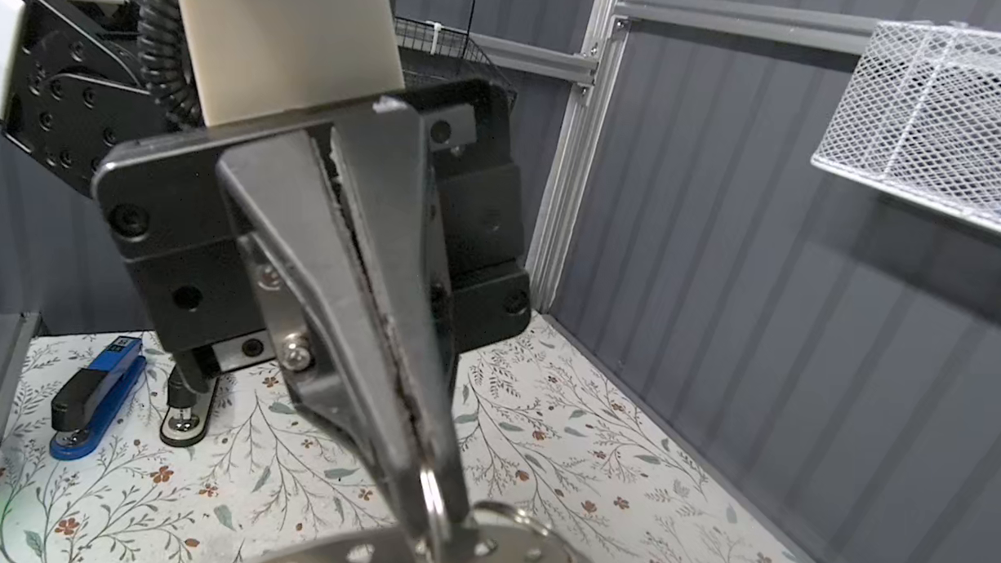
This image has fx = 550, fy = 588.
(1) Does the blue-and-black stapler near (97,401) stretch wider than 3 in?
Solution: nope
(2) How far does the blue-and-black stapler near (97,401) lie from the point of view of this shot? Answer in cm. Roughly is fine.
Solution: about 52 cm
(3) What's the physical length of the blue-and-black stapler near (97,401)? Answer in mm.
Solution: about 140 mm
